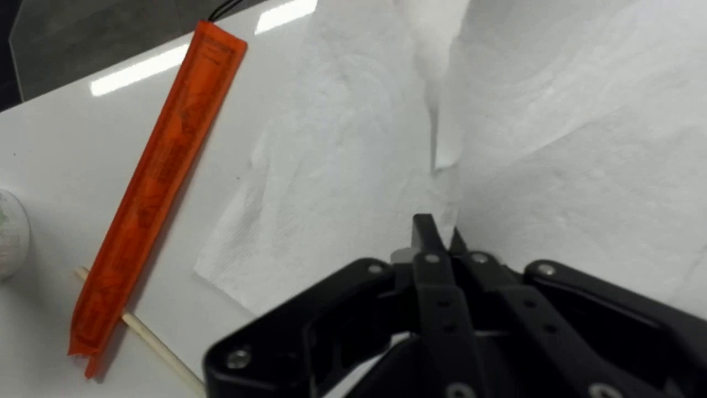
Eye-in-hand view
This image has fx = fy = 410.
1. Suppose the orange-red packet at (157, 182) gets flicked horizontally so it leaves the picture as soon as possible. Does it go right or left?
Left.
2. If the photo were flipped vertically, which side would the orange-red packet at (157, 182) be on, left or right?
Left.
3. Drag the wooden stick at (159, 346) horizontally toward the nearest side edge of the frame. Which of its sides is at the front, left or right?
Left.
